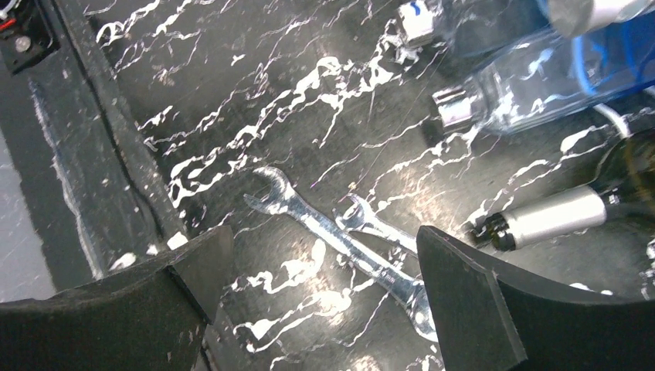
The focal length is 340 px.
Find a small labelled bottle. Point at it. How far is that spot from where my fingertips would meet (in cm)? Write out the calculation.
Where the fingertips would meet: pixel (323, 232), depth: about 14.9 cm
Small labelled bottle: pixel (549, 76), depth: about 22.4 cm
Ahead = object depth - fingertip depth = 22.4 - 14.9 = 7.5 cm
Right of the fingertips: about 15.2 cm
Down from the fingertips: about -9.5 cm
Straight-line distance = sqrt(ahead^2 + right^2 + down^2) = sqrt(7.5^2 + 15.2^2 + (-9.5)^2) = 19.4 cm
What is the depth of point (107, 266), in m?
0.342
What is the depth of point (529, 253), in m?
0.270
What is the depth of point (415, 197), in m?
0.294
